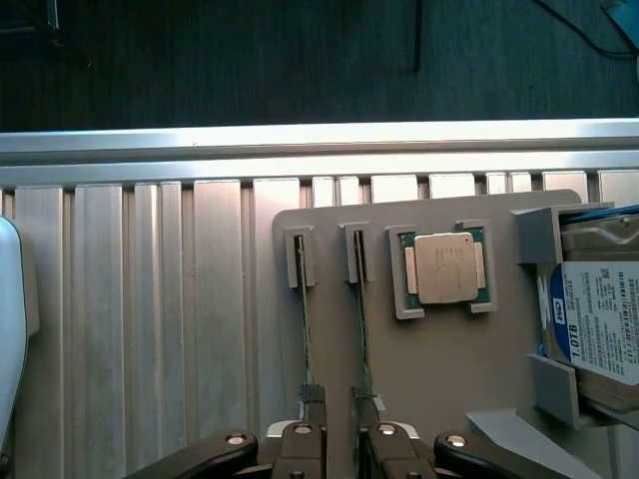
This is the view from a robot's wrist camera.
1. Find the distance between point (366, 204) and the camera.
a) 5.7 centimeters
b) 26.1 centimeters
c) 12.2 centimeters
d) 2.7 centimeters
b) 26.1 centimeters
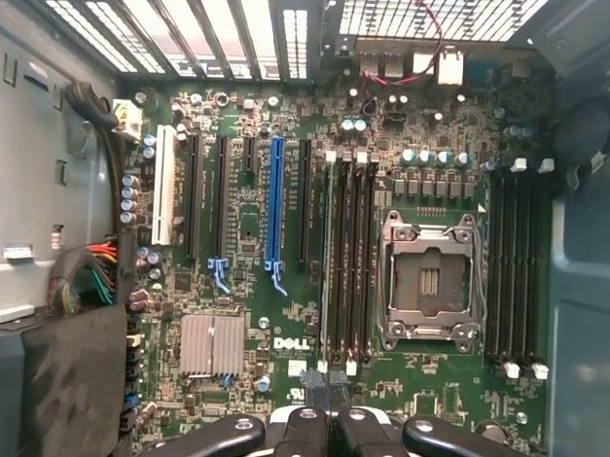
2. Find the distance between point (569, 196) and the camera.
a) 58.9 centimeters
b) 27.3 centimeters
b) 27.3 centimeters
